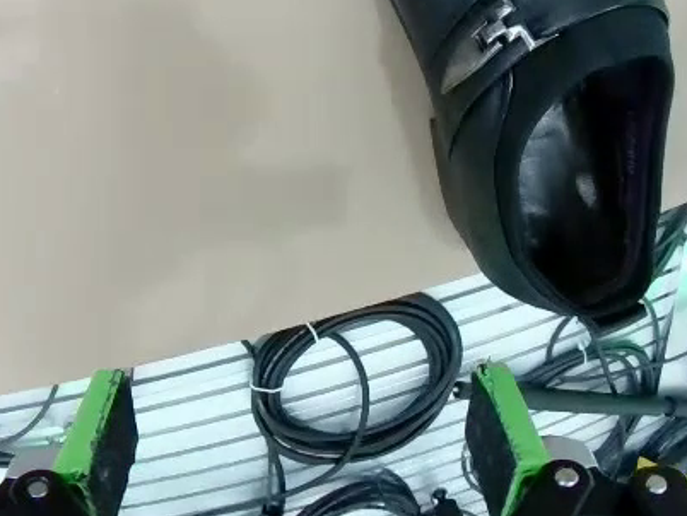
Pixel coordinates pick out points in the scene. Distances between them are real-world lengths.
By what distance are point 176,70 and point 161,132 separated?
0.087 ft

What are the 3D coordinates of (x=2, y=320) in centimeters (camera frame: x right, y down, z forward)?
(-16.1, 3.2, 26.2)

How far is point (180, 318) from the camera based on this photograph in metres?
0.28

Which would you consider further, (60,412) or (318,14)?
(60,412)

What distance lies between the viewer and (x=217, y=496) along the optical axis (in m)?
0.56

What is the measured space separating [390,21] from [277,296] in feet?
0.45

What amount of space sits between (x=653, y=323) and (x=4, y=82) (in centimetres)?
61.8

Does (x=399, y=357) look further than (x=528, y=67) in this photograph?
Yes

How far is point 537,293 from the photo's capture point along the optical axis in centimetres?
22.7

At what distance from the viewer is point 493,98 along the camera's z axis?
0.633ft

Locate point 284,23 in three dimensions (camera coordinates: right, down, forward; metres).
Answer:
(-0.022, -0.092, 0.230)

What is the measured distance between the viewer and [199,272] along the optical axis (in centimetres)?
27.5

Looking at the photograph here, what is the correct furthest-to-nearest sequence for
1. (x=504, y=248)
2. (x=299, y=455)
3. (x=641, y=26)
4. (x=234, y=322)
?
(x=299, y=455), (x=234, y=322), (x=504, y=248), (x=641, y=26)

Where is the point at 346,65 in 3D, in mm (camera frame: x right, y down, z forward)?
(2, -79, 245)

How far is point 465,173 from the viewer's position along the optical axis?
21.9 centimetres

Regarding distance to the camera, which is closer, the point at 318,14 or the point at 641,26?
the point at 641,26

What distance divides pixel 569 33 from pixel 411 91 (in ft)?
0.31

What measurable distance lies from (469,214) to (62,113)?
165 millimetres

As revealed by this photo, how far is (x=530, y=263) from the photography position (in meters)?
0.22

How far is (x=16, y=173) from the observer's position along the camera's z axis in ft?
0.76

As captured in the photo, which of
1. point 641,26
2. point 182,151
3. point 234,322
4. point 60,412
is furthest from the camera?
point 60,412

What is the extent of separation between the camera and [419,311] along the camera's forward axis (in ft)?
1.61

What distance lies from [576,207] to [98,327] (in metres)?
0.22
